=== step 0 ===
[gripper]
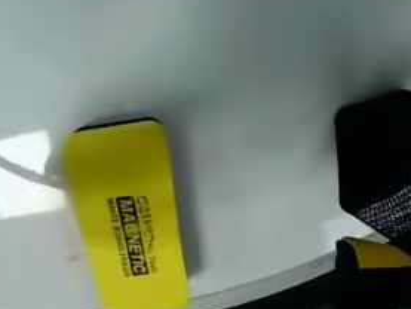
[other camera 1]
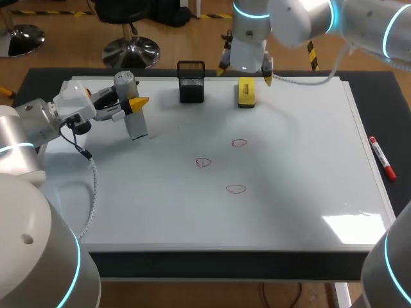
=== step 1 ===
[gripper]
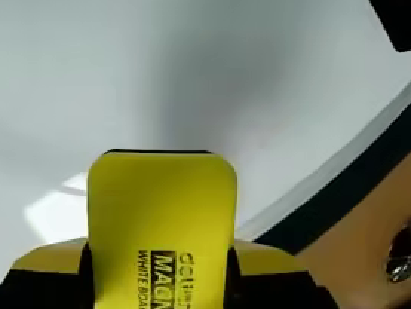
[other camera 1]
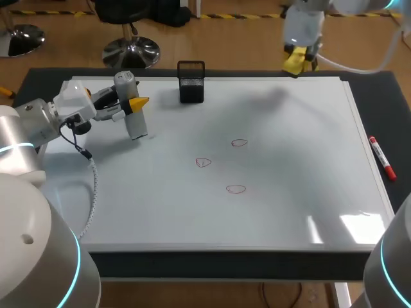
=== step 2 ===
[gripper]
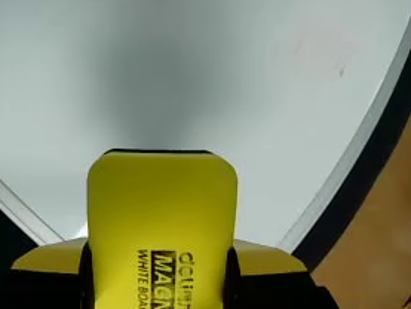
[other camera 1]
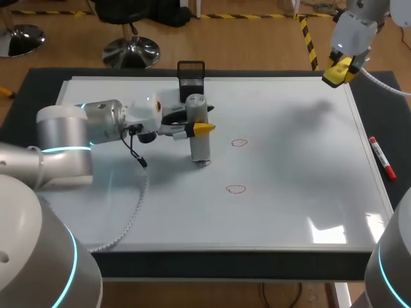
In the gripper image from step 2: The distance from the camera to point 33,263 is 0.081 m.
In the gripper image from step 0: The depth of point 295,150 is 0.183 m.
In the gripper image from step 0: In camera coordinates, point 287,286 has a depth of 0.208 m.
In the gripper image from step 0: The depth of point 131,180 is 0.140 m.
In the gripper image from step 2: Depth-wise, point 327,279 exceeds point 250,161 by 0.982 m.
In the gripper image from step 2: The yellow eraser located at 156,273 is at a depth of 0.097 m.
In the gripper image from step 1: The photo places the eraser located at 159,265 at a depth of 0.090 m.
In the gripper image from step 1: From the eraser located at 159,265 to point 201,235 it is 0.015 m.
